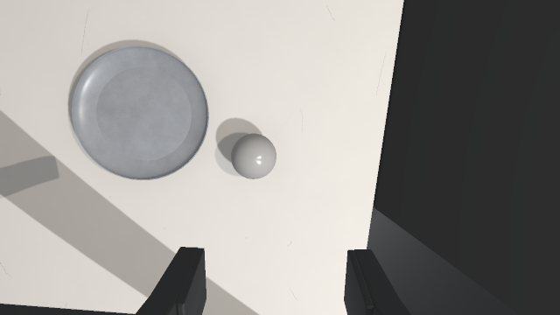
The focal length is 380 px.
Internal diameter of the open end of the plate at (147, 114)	16.2 cm
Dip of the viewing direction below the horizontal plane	83 degrees
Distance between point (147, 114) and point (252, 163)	15.3 cm
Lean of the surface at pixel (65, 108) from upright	90 degrees
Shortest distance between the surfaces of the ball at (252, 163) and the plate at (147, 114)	3.7 cm
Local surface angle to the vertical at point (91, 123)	70 degrees
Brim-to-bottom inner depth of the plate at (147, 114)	1.3 cm
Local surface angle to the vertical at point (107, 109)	90 degrees
